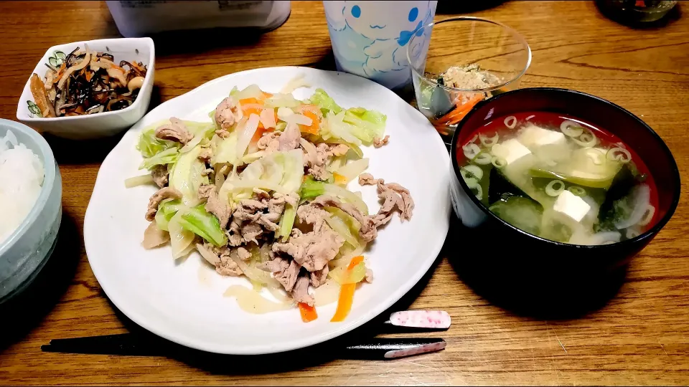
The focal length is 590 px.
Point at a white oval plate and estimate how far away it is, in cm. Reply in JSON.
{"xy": [202, 287], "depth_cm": 32.5}
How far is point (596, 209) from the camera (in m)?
0.303
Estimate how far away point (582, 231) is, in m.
0.297
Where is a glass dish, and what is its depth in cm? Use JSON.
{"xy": [463, 52], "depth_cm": 44.3}
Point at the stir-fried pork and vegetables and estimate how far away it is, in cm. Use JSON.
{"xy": [270, 196], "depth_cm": 34.0}
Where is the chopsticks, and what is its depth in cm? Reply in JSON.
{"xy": [348, 350], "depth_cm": 30.5}
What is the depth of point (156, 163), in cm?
36.6
